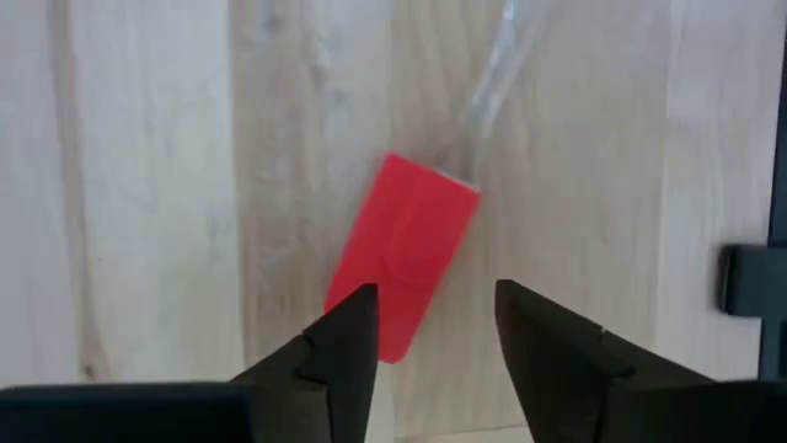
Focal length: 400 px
the red spatula at [402, 251] sideways distance from gripper: 0.3 in to the left
forward gap from the fingertips along the tool axis to the red spatula at [402, 251]: 0.5 in
the red spatula at [402, 251] up/down offset (gripper frame): 0.3 in up
